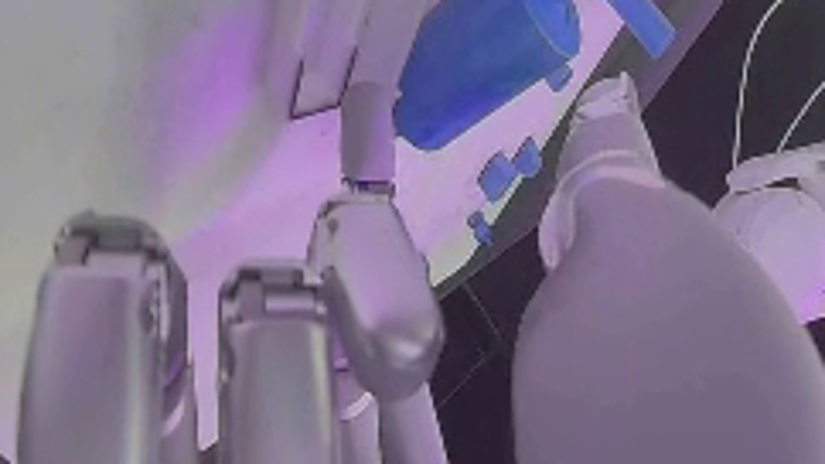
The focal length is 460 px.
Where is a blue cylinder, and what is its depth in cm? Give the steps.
Position in the image: (485, 39)
Opposite edges: (439, 8), (521, 90)
Apparent span = √((521 - 439)² + (90 - 8)²) = 116 px
Real span ≈ 2.9 cm
Depth = focal length × real span / apparent span = 460 × 2.9 / 116 = 11.5 cm
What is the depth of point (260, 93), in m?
0.12
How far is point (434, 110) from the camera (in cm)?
13.6
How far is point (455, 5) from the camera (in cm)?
11.9
